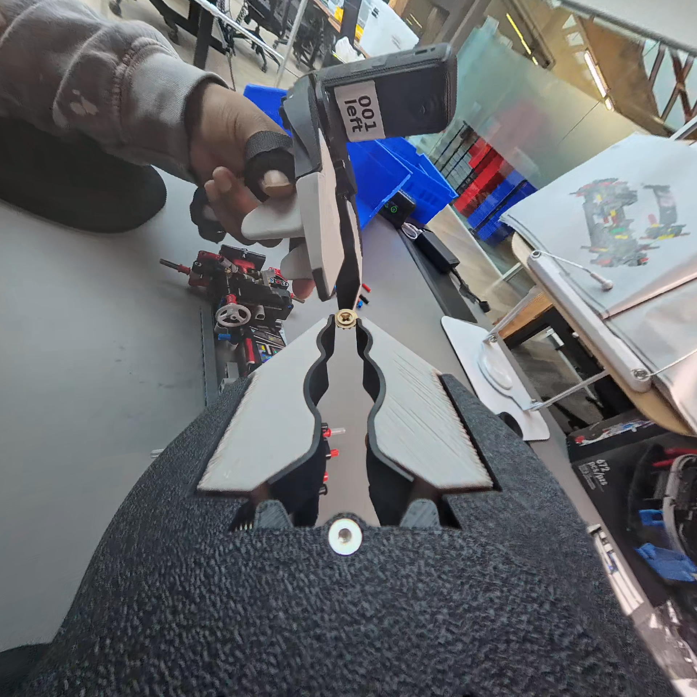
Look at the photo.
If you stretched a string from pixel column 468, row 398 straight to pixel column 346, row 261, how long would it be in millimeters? 129
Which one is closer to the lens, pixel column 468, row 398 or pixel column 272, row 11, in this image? pixel column 468, row 398
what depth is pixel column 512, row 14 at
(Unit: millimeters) 4199
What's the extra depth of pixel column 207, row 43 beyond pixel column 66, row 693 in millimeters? 2068
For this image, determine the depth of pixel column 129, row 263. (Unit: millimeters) 243
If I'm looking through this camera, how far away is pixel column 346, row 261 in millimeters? 189
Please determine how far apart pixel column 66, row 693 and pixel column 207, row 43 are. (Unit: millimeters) 3202
